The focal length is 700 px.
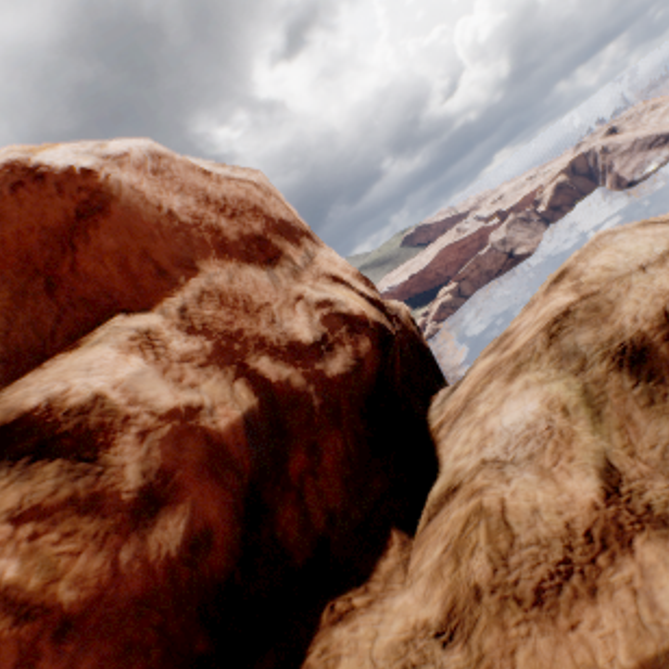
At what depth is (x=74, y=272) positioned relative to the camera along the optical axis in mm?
4479

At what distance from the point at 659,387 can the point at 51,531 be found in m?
3.43

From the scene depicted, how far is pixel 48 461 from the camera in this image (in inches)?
126

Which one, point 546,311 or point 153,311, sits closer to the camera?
point 153,311

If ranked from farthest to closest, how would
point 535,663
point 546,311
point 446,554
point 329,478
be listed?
point 546,311 > point 329,478 > point 446,554 > point 535,663

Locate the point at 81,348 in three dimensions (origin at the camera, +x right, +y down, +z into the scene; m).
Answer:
(-1.37, 0.08, 4.04)

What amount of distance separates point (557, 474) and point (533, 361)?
135 cm

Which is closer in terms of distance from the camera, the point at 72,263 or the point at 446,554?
the point at 446,554

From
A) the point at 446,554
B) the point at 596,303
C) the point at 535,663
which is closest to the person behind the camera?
the point at 535,663

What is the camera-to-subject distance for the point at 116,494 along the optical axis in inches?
125

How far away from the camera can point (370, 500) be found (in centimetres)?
429

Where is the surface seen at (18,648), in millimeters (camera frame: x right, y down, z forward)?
(-1100, 1112, 2639)

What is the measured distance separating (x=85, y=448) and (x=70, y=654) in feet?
2.97

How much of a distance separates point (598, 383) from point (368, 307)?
1899 millimetres

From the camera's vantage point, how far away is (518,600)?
316 centimetres

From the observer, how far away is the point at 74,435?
3317 millimetres

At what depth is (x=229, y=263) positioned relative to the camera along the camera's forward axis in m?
5.04

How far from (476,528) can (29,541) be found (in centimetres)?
203

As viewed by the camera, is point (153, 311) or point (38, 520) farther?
point (153, 311)

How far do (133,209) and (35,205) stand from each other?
1.91ft

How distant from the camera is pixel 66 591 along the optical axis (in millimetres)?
2824

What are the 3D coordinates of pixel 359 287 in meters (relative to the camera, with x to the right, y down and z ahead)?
(0.24, -0.40, 5.89)

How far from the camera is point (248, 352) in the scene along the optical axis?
4.41 meters
